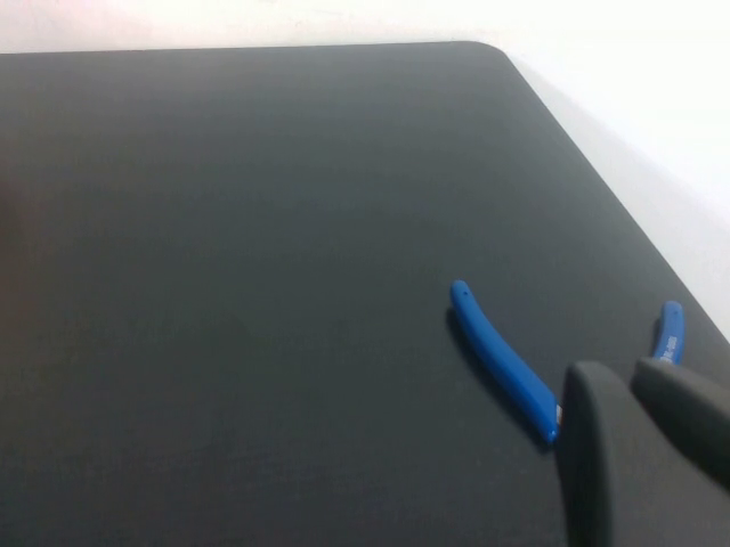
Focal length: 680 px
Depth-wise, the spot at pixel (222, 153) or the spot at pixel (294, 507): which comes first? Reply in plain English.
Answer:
Looks like the spot at pixel (294, 507).
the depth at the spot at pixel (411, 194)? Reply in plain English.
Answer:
Around 36.3cm.
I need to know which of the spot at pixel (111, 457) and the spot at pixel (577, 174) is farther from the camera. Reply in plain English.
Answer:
It would be the spot at pixel (577, 174).
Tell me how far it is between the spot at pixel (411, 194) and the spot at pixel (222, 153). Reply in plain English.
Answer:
Around 10.9cm.
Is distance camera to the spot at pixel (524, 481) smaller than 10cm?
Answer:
no
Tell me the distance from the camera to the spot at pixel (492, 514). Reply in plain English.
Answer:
Approximately 22.3cm.
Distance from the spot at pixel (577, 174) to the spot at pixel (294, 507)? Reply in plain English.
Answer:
It's about 26.1cm.
